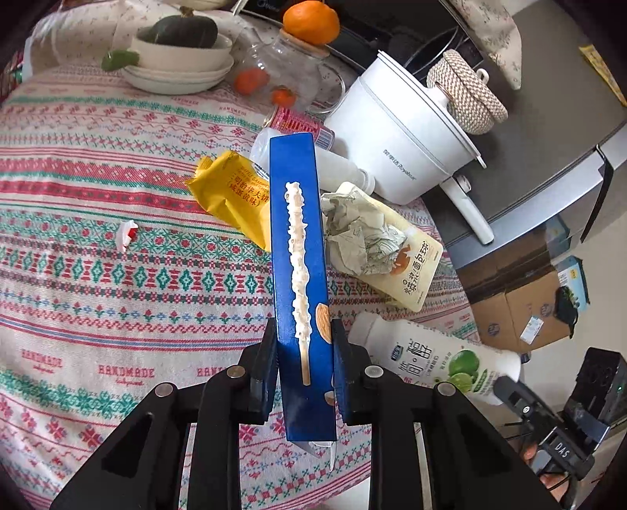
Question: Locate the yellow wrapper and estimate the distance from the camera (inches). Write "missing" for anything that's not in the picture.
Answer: x=231, y=196, 7 inches

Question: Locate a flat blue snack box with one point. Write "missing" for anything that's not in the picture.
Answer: x=300, y=251

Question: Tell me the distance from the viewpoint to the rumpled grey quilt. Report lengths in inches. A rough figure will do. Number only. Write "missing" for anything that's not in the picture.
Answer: missing

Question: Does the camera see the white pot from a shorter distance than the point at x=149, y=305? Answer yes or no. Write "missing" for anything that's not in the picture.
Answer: No

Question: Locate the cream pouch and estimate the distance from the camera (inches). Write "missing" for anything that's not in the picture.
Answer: x=415, y=267, 11 inches

